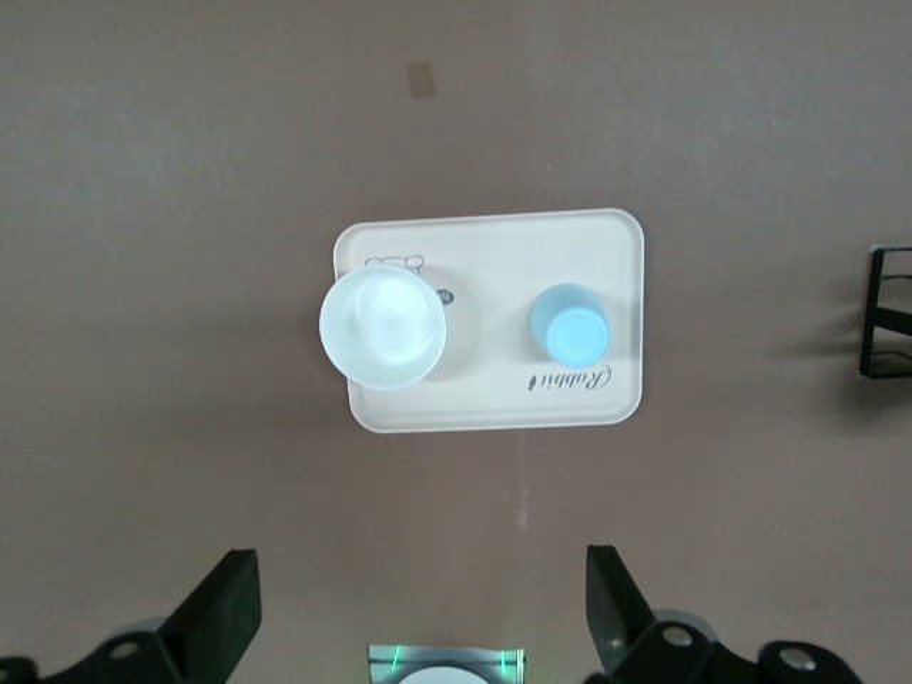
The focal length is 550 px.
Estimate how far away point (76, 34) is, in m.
0.518
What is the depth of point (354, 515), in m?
0.627
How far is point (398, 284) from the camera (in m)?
0.541
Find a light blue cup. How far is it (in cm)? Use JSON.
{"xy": [567, 324], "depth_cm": 47.4}
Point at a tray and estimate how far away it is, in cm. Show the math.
Location: (489, 264)
Edges: (487, 216), (497, 428)
Apparent size = √((497 − 487)² + (428 − 216)²) = 212 px
Physical size ≈ 22.1 cm
Distance from the camera = focal length × physical size / apparent size = 550 × 22.1 / 212 = 57.3 cm
